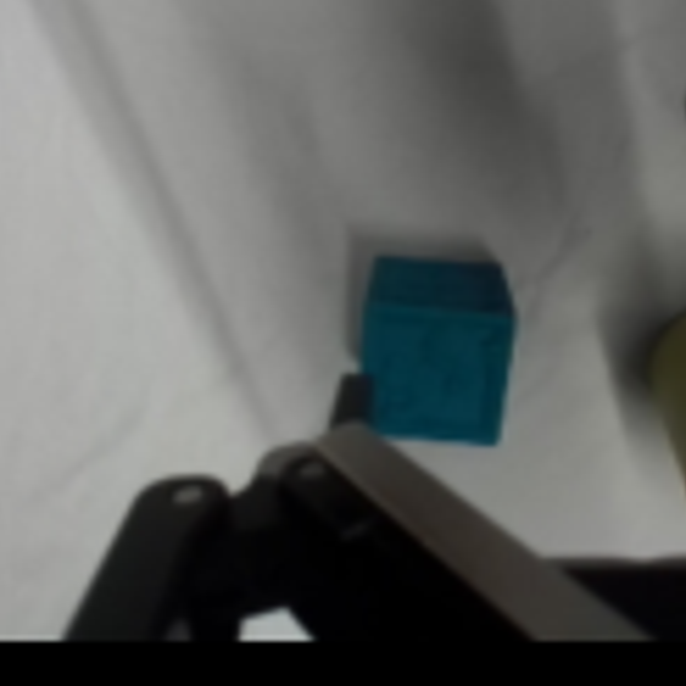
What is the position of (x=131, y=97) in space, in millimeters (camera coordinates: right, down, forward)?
(-82, -97, 270)

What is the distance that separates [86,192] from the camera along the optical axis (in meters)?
0.288

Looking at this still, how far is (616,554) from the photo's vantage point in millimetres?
338

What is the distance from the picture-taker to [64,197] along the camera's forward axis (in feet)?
0.951

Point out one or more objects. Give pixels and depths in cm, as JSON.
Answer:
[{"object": "white counter", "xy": [75, 225], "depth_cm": 29.5}, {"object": "blue cube", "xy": [437, 343], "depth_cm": 24.5}]

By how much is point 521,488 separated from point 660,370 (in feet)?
0.299

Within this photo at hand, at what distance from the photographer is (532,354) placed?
0.973ft

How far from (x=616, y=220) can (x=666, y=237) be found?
2.3 cm

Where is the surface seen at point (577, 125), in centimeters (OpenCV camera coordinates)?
(9.3, -8.6, 25.4)

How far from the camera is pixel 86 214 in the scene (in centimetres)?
29.2

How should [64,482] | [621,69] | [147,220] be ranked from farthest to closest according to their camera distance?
1. [64,482]
2. [147,220]
3. [621,69]

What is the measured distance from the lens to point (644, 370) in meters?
0.294

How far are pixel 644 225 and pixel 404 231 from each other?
0.330ft

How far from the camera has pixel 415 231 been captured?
0.279 m

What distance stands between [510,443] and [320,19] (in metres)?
0.203

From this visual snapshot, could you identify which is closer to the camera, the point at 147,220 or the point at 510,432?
the point at 147,220

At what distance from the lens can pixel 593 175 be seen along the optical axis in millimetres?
261

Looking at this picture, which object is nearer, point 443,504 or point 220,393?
point 443,504
